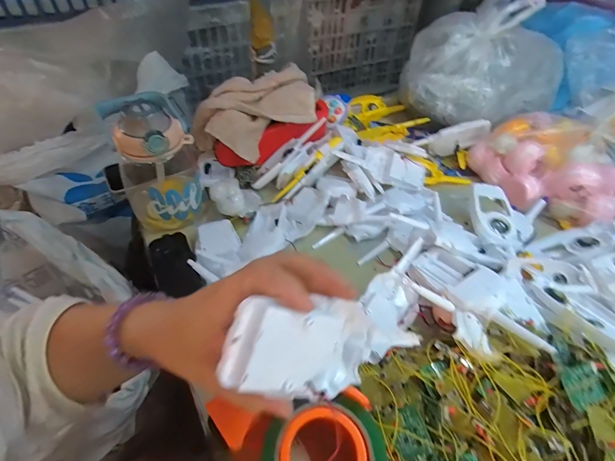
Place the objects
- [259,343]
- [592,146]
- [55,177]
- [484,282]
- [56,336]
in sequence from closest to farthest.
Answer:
[259,343] → [56,336] → [484,282] → [592,146] → [55,177]

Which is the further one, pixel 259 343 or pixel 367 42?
pixel 367 42

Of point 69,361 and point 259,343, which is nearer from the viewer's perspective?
point 259,343

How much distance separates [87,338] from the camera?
290 millimetres

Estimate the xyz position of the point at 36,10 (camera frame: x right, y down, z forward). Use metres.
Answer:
(-0.599, -0.488, 0.742)

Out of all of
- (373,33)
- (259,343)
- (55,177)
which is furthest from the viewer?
(373,33)

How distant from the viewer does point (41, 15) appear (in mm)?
741

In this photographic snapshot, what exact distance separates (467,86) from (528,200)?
0.255 meters

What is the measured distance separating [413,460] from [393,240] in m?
0.277

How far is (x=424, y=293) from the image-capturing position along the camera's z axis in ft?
1.224

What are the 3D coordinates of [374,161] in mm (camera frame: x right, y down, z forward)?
(117, -122, 592)

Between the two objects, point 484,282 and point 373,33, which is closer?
point 484,282

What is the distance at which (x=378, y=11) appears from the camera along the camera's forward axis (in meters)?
1.225

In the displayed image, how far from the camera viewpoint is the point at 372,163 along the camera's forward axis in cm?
59.0

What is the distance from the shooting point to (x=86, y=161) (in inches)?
25.59

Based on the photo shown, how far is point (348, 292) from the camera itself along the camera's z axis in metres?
0.221

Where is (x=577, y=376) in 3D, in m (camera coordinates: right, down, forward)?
(0.260, 0.141, 0.328)

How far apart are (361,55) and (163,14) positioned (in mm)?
881

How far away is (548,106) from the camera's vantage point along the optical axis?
0.696 meters

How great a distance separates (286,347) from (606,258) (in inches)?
18.00

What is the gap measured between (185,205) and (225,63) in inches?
24.52

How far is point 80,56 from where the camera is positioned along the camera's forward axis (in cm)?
64.5

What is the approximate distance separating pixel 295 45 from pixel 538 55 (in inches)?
24.89
